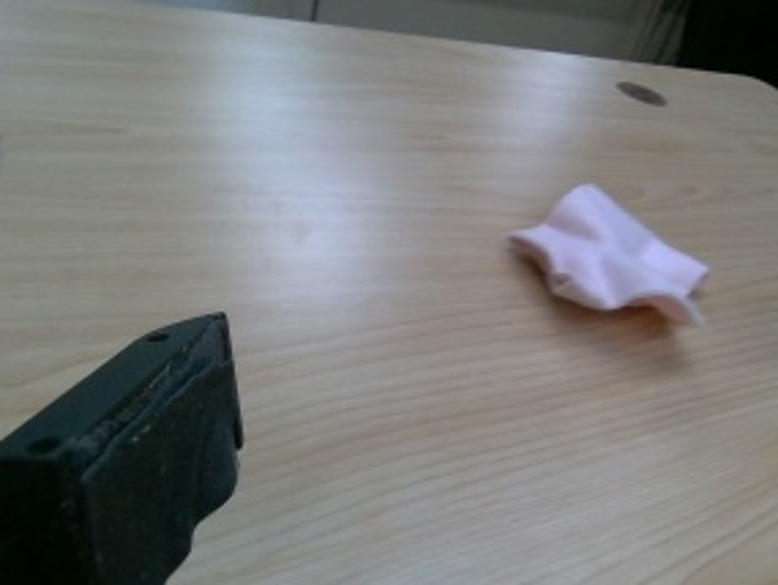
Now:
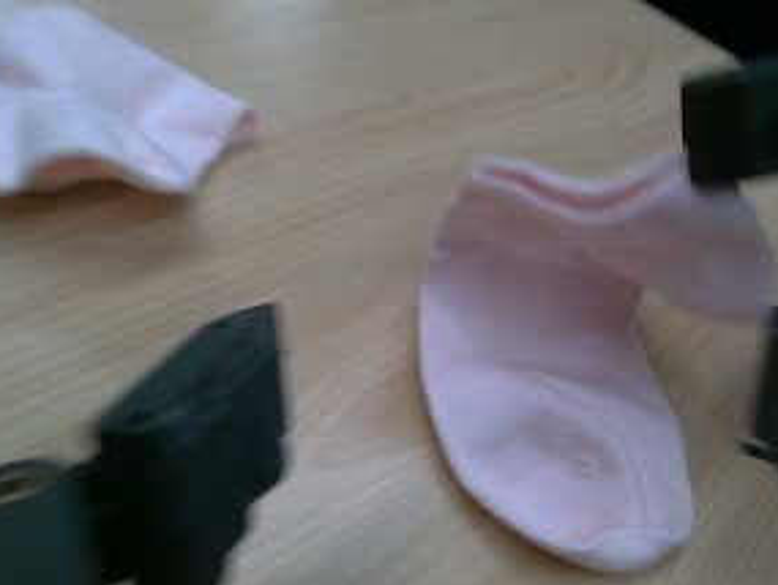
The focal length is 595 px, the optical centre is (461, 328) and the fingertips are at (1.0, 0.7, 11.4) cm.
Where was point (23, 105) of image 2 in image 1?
[600, 254]
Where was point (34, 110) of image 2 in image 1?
[610, 259]
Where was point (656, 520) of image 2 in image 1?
out of view
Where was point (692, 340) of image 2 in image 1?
out of view
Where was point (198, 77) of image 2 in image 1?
[662, 241]
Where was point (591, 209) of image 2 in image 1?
out of view
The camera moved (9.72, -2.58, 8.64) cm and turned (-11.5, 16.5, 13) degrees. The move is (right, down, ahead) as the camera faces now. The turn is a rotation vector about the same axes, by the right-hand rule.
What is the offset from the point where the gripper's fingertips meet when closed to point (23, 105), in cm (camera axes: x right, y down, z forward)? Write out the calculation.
In image 1: (600, 254)
Lens distortion: small
Without the rotation = (600, 254) rotated by (11.5, -16.5, -13) degrees = (395, 120)
Disparity in x = 395 - 23 = 372 px
Pixels from centre = 395 - 461 = -66 px
Depth = (focal length * move right - pixels from centre * move ahead) / disparity = (595 * 9.72 - (-66) * 8.64) / 372 = (5783.4 - (-570.24)) / 372 = 6353.64 / 372 = 17.1 cm
Right of the camera ≈ -12.8 cm
Down from the camera ≈ -6.5 cm
Offset = (right, down, depth) - fingertips = (-12.8, -6.5, 17.1) - (1.0, 0.7, 11.4) = (-13.8, -7.2, 5.7) cm
If I closed now, would that point be between the fingertips? no
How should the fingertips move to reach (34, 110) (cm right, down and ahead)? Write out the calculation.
In image 1: (610, 259)
Lens distortion: small
Without the rotation = (610, 259) rotated by (11.5, -16.5, -13) degrees = (406, 124)
Disparity in x = 406 - 34 = 372 px
Pixels from centre = 406 - 461 = -55 px
Depth = (focal length * move right - pixels from centre * move ahead) / disparity = (595 * 9.72 - (-55) * 8.64) / 372 = (5783.4 - (-475.2)) / 372 = 6258.6 / 372 = 16.8 cm
Right of the camera ≈ -12.2 cm
Down from the camera ≈ -6.2 cm
Offset = (right, down, depth) - fingertips = (-12.2, -6.2, 16.8) - (1.0, 0.7, 11.4) = (-13.2, -6.9, 5.4) cm
If I closed now, would that point be between the fingertips? no
